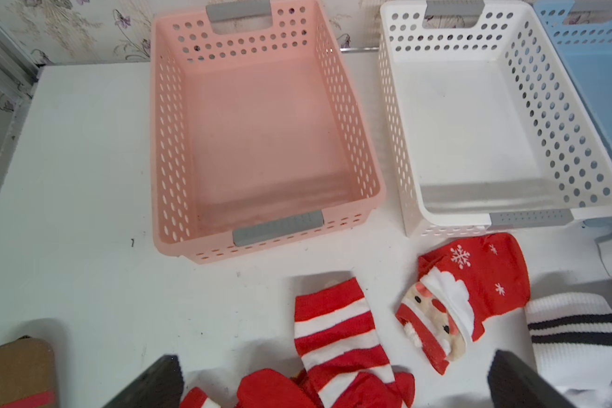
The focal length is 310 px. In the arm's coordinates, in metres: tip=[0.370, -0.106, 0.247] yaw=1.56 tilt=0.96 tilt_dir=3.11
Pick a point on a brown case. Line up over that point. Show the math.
Brown case: pixel (9, 400)
Where the gripper would land: (329, 371)
Error right in the picture ~ -0.259 m
Error up in the picture ~ -0.020 m
Picture right, in the arm's axes = (cos(yaw), sin(yaw)) = (cos(1.56), sin(1.56)) = (0.011, 1.000)
Picture up, in the arm's axes = (-sin(yaw), cos(yaw)) = (-1.000, 0.011)
Move = error right * picture right + error up * picture up = -0.259 * (0.011, 1.000) + (-0.020) * (-1.000, 0.011) = (0.017, -0.259) m
Target = tip + move = (0.370, -0.106) + (0.017, -0.259) = (0.387, -0.365) m
Distance to move = sqrt(0.017**2 + (-0.259)**2) = 0.260 m
Lined up before moving (within 0.02 m)? 0.260 >= 0.02, so no
